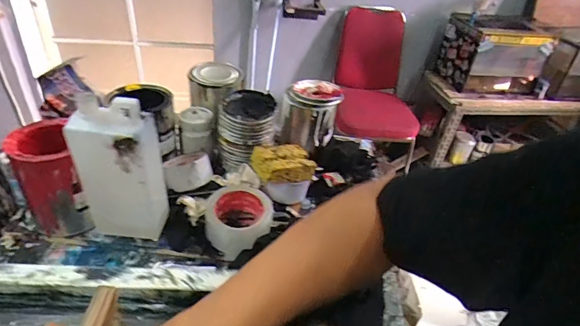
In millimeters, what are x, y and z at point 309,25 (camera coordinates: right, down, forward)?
(95, -670, 1830)

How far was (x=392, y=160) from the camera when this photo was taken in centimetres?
215.1

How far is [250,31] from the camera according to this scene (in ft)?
6.26

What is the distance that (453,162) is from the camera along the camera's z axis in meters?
2.16

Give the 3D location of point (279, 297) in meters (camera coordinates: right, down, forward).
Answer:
(-0.009, 0.114, 0.318)

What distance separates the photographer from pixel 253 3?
1.80 metres

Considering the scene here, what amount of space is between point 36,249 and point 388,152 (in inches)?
69.25

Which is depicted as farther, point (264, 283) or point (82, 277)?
point (82, 277)

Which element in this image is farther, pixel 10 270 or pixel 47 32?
pixel 47 32

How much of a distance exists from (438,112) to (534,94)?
0.53 meters

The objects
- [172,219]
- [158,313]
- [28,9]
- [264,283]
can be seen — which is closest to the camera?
[264,283]

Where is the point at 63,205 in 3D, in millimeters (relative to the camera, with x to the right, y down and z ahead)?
(-326, 62, 540)

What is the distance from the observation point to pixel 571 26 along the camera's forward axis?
2.09 meters

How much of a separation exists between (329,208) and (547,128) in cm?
238.5

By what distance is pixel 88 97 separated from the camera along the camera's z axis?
18.72 inches

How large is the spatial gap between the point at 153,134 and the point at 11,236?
0.942 ft

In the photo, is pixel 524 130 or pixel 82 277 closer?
pixel 82 277

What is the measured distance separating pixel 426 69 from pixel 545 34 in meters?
0.62

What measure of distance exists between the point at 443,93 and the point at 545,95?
2.036 ft

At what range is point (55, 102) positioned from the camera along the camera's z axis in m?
0.60

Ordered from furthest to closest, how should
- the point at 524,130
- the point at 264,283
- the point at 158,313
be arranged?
the point at 524,130, the point at 158,313, the point at 264,283

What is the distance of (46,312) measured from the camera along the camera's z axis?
44.5cm

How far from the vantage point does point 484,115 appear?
2.04 m
